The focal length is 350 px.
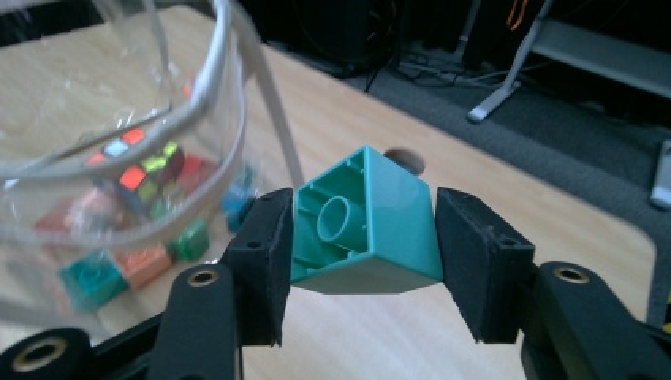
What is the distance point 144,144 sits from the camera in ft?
0.33

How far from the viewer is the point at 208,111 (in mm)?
128

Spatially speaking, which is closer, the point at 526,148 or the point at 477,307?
the point at 477,307

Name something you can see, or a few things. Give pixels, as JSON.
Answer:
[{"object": "hollow teal plastic brick", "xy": [364, 227]}]

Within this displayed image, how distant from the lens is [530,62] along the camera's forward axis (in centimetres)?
182.4

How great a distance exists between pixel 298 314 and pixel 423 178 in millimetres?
203

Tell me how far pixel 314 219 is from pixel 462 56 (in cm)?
220.2

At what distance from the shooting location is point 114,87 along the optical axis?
17.74 inches

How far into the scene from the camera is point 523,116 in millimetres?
1704

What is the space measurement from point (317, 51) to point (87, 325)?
67.20 inches

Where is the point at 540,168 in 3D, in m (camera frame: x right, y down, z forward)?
(0.861, -0.090, 1.437)

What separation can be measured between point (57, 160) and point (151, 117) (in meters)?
0.10

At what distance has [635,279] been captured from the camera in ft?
1.02

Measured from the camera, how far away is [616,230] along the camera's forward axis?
0.35 meters

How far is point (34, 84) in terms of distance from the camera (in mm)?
442

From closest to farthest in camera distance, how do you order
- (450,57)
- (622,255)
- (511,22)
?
(622,255), (511,22), (450,57)

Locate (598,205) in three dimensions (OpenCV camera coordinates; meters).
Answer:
(1.018, 0.058, 1.318)

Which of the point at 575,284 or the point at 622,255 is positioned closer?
the point at 575,284
